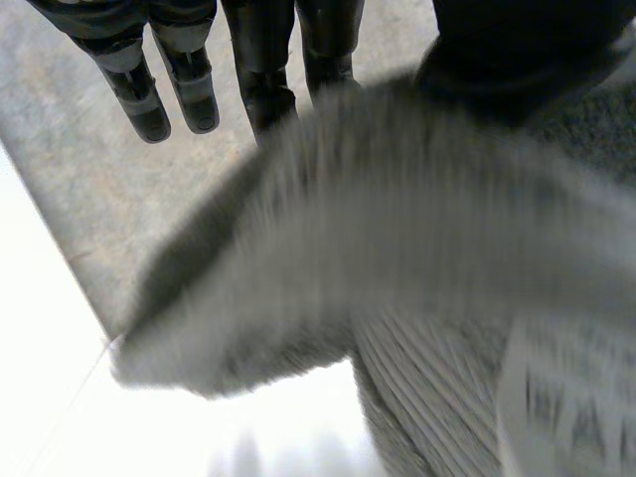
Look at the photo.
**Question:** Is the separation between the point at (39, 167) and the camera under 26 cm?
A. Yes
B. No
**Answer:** B

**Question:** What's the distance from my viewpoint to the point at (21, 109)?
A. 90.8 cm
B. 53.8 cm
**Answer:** B

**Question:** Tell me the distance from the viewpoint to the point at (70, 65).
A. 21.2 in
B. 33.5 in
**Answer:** A

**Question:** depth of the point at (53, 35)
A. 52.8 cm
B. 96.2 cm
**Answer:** A

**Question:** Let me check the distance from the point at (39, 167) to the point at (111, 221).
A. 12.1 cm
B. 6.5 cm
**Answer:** A

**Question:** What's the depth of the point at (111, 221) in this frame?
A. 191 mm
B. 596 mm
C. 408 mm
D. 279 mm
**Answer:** B

